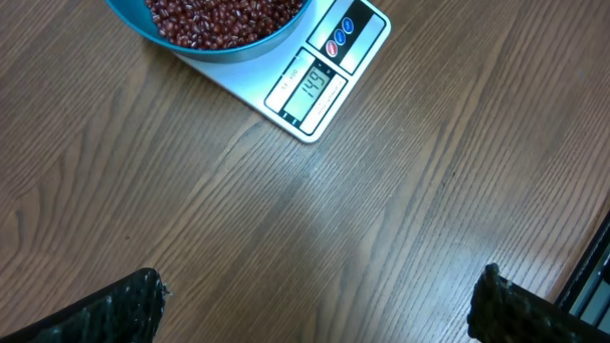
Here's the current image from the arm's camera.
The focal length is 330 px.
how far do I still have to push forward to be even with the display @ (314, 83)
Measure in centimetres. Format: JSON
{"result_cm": 24.8}
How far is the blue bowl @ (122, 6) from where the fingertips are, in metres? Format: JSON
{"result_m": 0.250}
